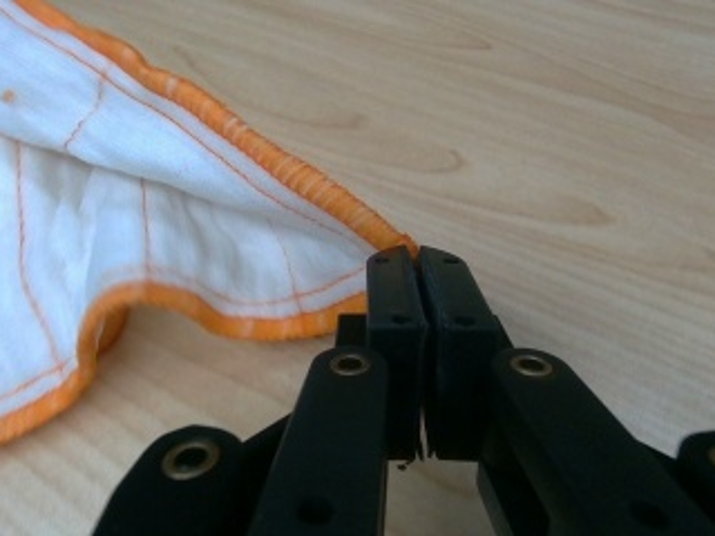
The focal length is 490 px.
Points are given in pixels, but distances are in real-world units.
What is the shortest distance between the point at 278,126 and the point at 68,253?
0.085 m

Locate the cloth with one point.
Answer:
(59, 190)

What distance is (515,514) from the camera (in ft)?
0.216

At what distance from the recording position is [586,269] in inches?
5.68

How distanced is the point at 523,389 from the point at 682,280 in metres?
0.103

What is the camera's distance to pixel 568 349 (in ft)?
0.434

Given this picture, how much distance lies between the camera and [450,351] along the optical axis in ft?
0.249

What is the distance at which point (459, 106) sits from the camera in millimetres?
183

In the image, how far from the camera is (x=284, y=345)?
12.7 cm

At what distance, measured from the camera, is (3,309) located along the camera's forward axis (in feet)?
0.453

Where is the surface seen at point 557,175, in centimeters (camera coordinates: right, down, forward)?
(6.8, -3.1, 16.3)

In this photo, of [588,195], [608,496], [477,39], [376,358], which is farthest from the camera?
[477,39]

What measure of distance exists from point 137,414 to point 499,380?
105mm

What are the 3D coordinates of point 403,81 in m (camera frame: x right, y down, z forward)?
(0.018, -0.074, 0.192)

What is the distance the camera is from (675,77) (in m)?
0.182

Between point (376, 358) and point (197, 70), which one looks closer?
point (376, 358)

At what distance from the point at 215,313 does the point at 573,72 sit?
161mm

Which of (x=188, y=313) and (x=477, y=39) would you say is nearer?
(x=188, y=313)
